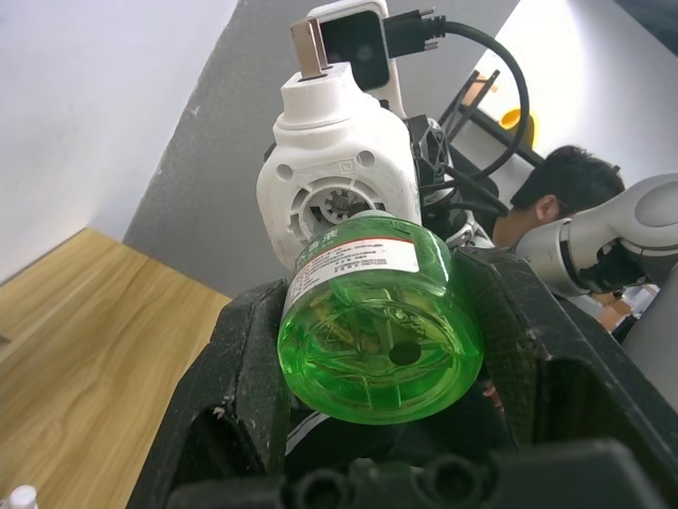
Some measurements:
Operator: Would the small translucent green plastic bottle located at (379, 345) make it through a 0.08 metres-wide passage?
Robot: yes
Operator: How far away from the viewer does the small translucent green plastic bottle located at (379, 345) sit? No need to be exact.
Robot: The small translucent green plastic bottle located at (379, 345) appears at a camera distance of 0.09 metres.
